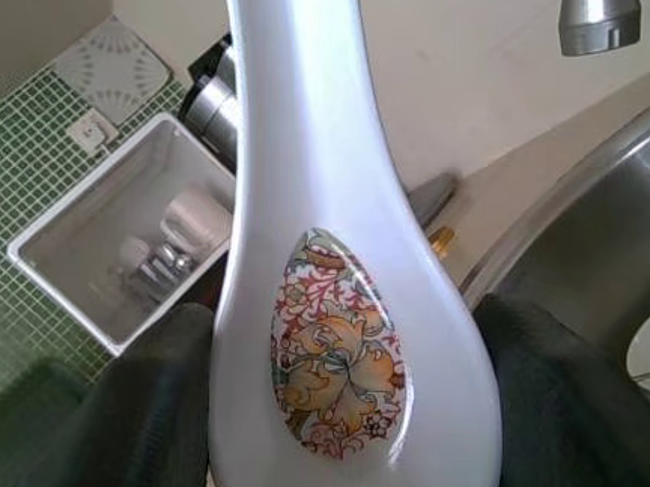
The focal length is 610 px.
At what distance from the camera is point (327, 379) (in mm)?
98

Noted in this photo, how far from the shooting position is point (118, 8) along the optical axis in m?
1.111

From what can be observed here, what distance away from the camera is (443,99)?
810 millimetres

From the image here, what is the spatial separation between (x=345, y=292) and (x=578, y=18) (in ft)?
0.988

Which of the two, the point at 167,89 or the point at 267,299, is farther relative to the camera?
the point at 167,89

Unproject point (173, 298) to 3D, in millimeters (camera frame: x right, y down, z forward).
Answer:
(-198, 72, 784)

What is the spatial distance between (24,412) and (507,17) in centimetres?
79.1

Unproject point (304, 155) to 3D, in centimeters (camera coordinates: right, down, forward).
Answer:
(-0.3, -1.4, 9.6)

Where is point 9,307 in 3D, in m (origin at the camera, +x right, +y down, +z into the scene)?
(-0.532, 0.108, 0.995)

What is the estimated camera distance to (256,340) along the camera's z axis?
0.098 m

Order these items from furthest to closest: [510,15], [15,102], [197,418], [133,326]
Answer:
[15,102] > [133,326] > [510,15] > [197,418]

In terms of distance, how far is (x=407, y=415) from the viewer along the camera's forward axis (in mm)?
94

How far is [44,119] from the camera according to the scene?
3.458 feet

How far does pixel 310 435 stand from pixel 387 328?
0.071 ft

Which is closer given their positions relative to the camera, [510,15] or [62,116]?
[510,15]

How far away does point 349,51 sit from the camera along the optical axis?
9.4 cm

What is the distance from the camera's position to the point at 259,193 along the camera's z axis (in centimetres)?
9.6

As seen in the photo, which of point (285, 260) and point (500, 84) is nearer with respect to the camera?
point (285, 260)

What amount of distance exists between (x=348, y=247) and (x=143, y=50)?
113.2 cm

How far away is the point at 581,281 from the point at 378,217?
46.9 cm

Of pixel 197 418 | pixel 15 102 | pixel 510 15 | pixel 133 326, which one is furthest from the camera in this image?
pixel 15 102

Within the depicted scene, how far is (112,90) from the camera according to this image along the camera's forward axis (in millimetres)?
1089
